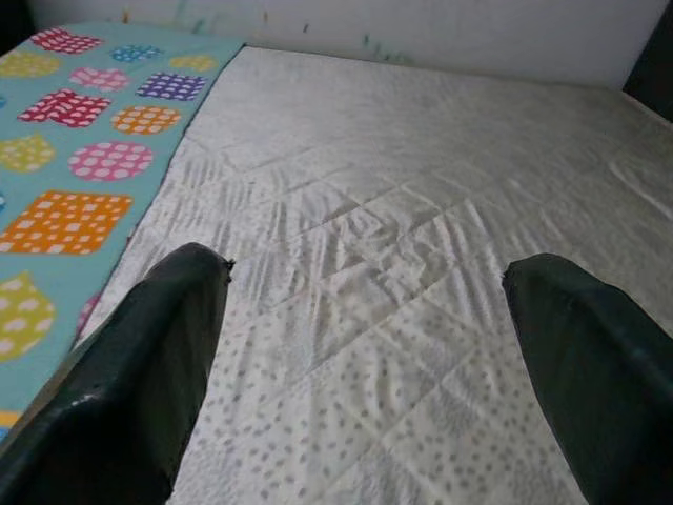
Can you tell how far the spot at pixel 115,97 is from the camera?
86.0 centimetres
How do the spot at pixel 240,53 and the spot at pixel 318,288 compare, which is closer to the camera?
the spot at pixel 318,288
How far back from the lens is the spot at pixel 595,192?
80.8 centimetres
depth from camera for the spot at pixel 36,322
44.4 centimetres
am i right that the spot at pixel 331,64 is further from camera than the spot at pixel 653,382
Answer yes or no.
yes
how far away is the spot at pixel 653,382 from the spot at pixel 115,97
99.0 centimetres
